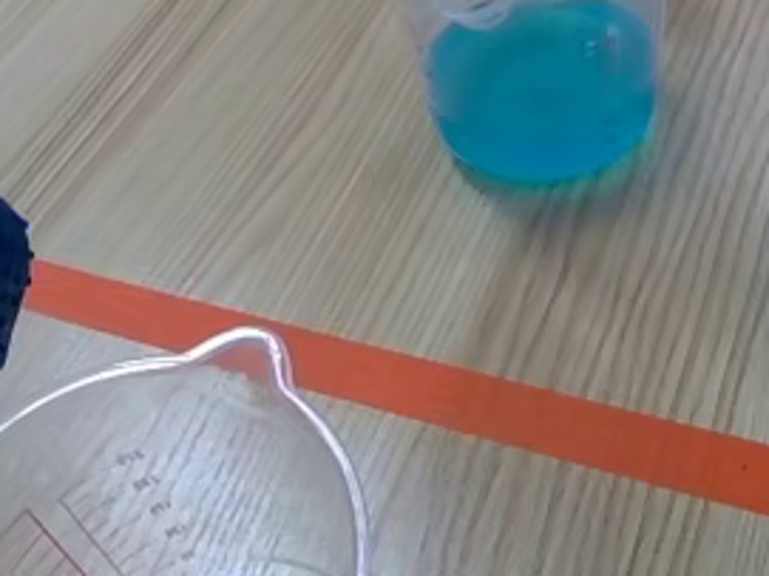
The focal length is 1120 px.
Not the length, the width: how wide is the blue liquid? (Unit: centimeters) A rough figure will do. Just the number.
7
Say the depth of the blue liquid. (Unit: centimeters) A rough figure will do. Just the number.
34
